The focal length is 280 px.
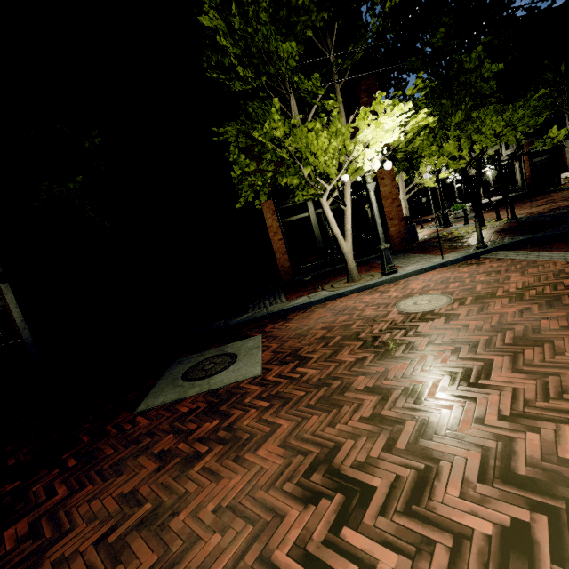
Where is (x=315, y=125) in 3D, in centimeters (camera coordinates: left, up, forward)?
(-74, 382, 685)

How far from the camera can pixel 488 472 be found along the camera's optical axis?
1986 mm

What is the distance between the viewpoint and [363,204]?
51.2 feet

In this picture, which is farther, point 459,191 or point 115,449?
point 459,191

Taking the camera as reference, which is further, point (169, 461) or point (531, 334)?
point (531, 334)

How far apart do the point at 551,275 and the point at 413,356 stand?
3.64 m

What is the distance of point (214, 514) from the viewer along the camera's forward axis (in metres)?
2.27

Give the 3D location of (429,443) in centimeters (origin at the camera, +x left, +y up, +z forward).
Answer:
(-120, -131, 236)

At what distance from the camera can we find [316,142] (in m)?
6.19

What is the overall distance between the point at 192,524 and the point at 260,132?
6.62m

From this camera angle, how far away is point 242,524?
83.4 inches

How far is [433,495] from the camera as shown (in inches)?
76.2

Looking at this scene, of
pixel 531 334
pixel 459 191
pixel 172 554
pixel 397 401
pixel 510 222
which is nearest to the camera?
pixel 172 554

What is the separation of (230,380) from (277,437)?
1797mm

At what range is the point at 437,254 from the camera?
920 centimetres

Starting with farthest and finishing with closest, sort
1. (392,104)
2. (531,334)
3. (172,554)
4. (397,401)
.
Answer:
(392,104)
(531,334)
(397,401)
(172,554)

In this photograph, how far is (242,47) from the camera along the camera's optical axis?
626 cm

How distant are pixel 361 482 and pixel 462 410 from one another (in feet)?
3.89

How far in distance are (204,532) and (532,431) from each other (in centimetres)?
262

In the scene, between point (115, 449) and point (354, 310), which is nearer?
point (115, 449)

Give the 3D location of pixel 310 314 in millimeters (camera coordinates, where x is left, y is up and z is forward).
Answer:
(-647, -734, 7016)

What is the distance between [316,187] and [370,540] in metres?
7.54

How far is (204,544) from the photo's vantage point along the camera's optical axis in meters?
2.05
